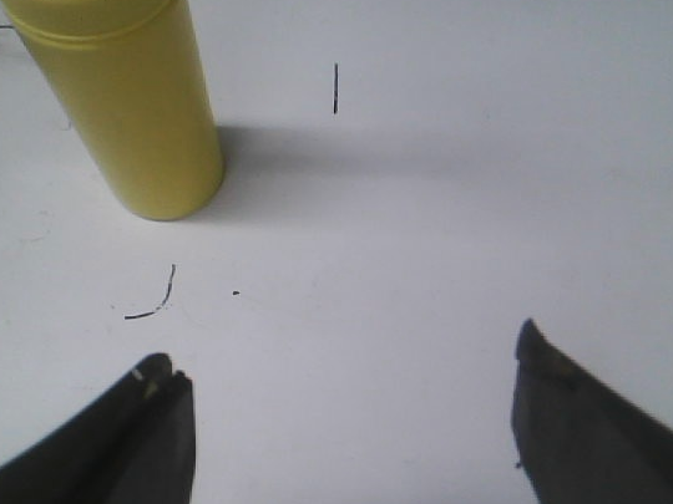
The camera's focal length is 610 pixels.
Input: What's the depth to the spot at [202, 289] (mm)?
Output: Its depth is about 334 millimetres.
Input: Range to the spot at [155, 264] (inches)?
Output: It's roughly 13.3 inches from the lens.
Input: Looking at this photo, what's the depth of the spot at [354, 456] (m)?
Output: It's 0.305 metres away.
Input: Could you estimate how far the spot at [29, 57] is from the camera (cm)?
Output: Close to 38.2 centimetres.
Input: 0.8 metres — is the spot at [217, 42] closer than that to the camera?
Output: yes
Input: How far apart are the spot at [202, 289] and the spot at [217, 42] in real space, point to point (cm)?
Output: It comes to 17.0 centimetres.
